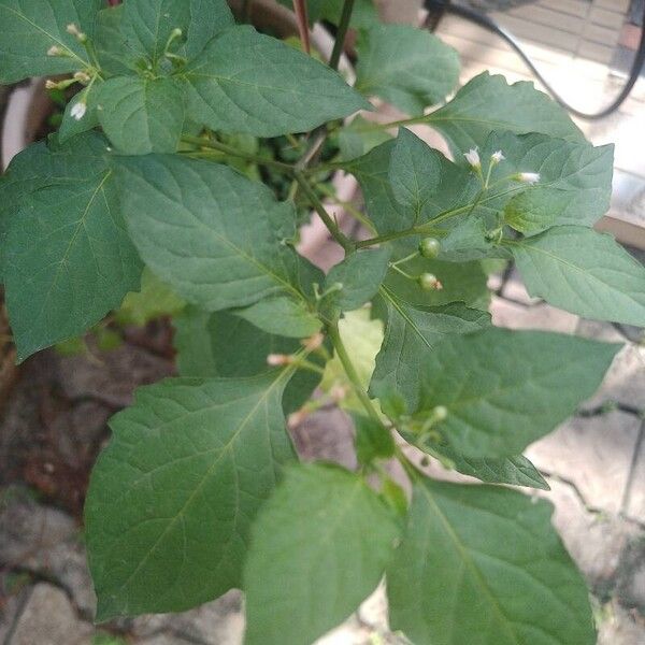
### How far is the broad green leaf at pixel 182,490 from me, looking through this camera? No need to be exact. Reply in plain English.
The distance from the camera to the broad green leaf at pixel 182,490 is 29 centimetres.

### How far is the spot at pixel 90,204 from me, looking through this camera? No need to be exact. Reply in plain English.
The distance from the camera to the spot at pixel 90,204 is 31 centimetres.

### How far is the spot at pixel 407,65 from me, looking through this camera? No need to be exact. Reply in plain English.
The distance from the camera to the spot at pixel 407,65 is 38 centimetres.

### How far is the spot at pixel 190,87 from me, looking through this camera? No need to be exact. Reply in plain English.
The distance from the camera to the spot at pixel 190,87 is 29 centimetres.

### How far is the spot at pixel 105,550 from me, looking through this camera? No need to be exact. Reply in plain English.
The distance from the camera to the spot at pixel 105,550 is 29 centimetres.

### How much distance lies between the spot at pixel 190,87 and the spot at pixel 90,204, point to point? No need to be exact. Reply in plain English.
The direct distance between the spot at pixel 190,87 and the spot at pixel 90,204 works out to 5 centimetres.

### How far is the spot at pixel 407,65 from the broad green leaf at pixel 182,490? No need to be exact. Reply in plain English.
In the real scene, the spot at pixel 407,65 and the broad green leaf at pixel 182,490 are separated by 17 centimetres, point to point.

